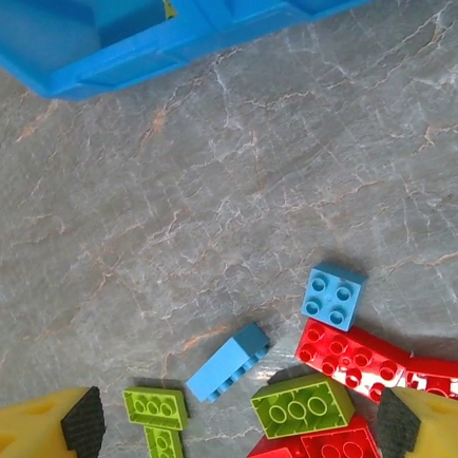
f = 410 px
1. is the blue square more right than the gripper fingers
Reply YES or NO.
YES
2. To aim at the green brick near <302, 405>, where should the TCP go, across and up or down?
1.7 inches to the right and 5.6 inches down in the gripper's frame.
3. How much further along its pointing direction must the tool tip go to reach the level of the blue square?
Roughly 5.8 inches ahead of the tips.
4. Estimate the straight-line distance from the gripper tips to the light blue brick near <229, 362>.
approx 7.8 inches
5. Question for the scene: gripper goes 12 inches ahead in its facing direction — is the green brick near <302, 405> still beyond it? Reply YES or NO.
NO
